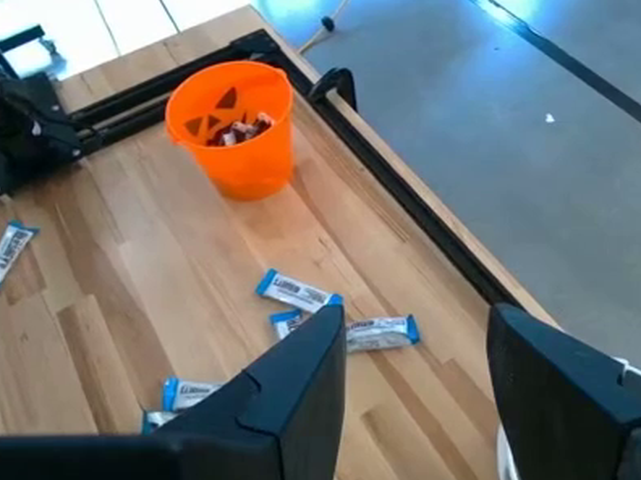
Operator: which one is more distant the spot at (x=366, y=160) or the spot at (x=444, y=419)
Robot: The spot at (x=366, y=160), I'd say.
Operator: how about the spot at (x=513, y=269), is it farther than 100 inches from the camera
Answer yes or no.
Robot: No
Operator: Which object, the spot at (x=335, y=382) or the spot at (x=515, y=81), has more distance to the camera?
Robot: The spot at (x=515, y=81), by depth.
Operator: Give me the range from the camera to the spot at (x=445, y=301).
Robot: It's 22.5 inches away.
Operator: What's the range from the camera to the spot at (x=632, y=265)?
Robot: The depth is 58.5 inches.
